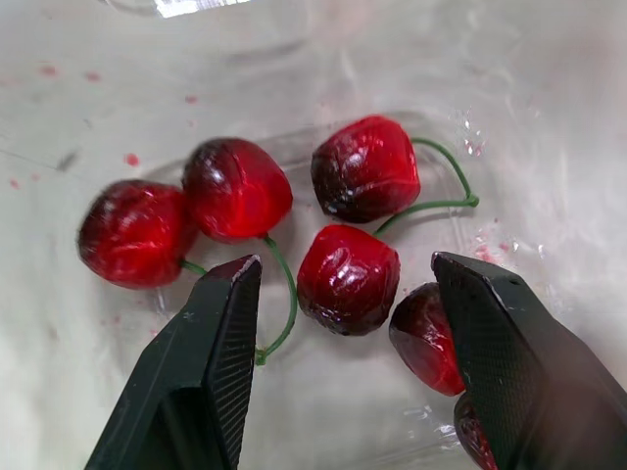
How far away does the stemmed cherry sit from the point where this was shot in centimetres? -> 10.8 cm.
In the real world, how wide is the stemmed cherry in centimetres? -> 3.2 cm.
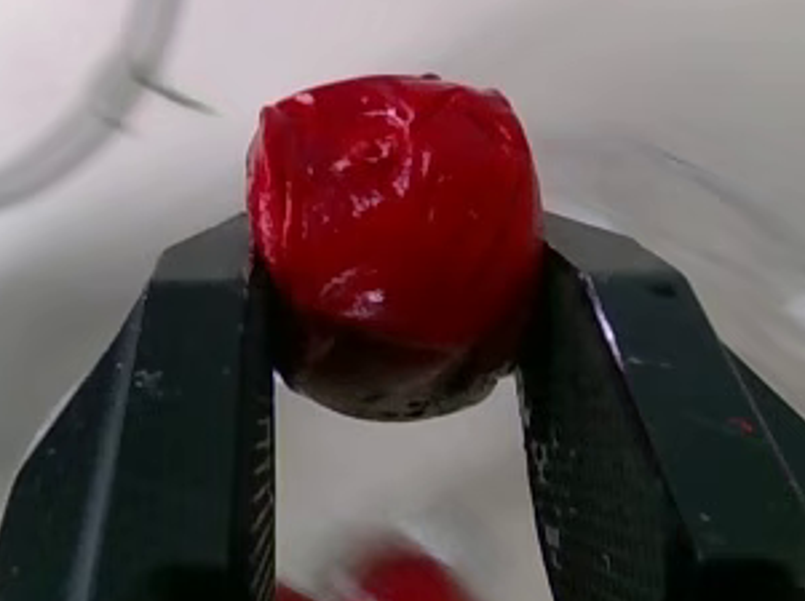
How far away does the detached cherry sit from the point where this was shot in centimetres? -> 8.0 cm.
In the real world, how wide is the detached cherry in centimetres? -> 2.2 cm.
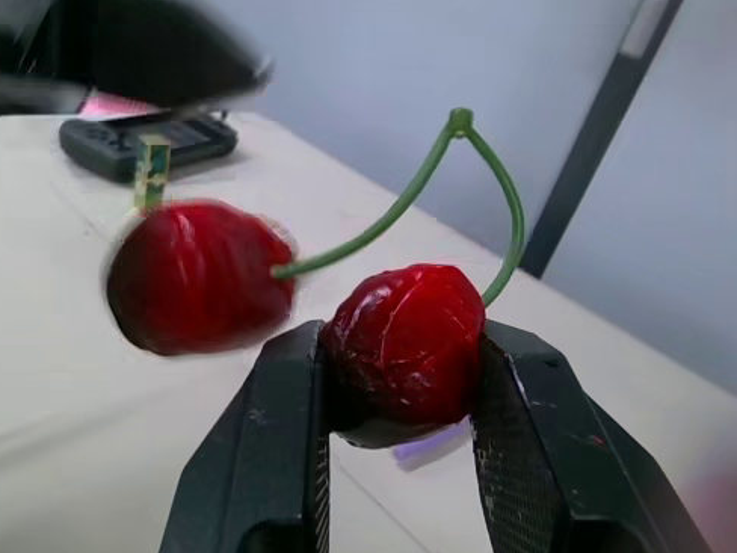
How far away does the free cherry sit from the point where this was shot in centimetres? -> 8.9 cm.
In the real world, how wide is the free cherry in centimetres? -> 2.9 cm.
